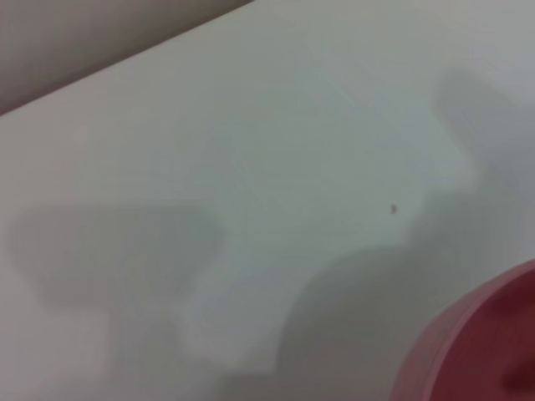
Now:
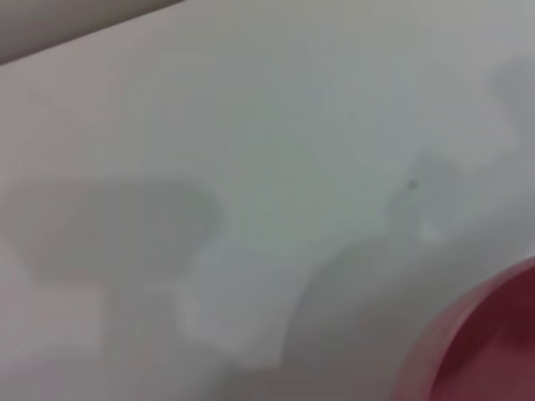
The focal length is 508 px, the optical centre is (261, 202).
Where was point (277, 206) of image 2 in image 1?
[259, 242]
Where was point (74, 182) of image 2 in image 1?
[58, 233]
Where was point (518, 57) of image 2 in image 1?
[489, 73]
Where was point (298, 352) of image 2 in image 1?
[288, 388]
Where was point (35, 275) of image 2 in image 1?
[24, 330]
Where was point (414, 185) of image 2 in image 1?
[393, 209]
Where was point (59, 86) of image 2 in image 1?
[38, 139]
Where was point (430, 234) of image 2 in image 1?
[412, 258]
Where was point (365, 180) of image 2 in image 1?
[345, 208]
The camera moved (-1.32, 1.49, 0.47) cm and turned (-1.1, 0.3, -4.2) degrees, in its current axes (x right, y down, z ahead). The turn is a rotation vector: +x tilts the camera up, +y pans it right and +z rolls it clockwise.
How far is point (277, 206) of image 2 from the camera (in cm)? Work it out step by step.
In image 1: (259, 242)
Lens distortion: small
Without the rotation = (259, 242) rotated by (1.1, -0.3, 4.2) degrees = (254, 232)
Shift in y = 232 - 206 = 26 px
Pixels from centre = 232 - 202 = 30 px
Depth = (focal length * move down - pixels from centre * move ahead) / shift = (508 * 1.49 - 30 * 0.47) / 26 = (756.92 - 14.1) / 26 = 742.82 / 26 = 28.6 cm
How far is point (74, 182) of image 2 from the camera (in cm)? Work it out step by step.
In image 1: (58, 233)
Lens distortion: small
Without the rotation = (58, 233) rotated by (1.1, -0.3, 4.2) degrees = (54, 208)
Shift in y = 208 - 182 = 26 px
Pixels from centre = 208 - 202 = 6 px
Depth = (focal length * move down - pixels from centre * move ahead) / shift = (508 * 1.49 - 6 * 0.47) / 26 = (756.92 - 2.82) / 26 = 754.1 / 26 = 29.0 cm
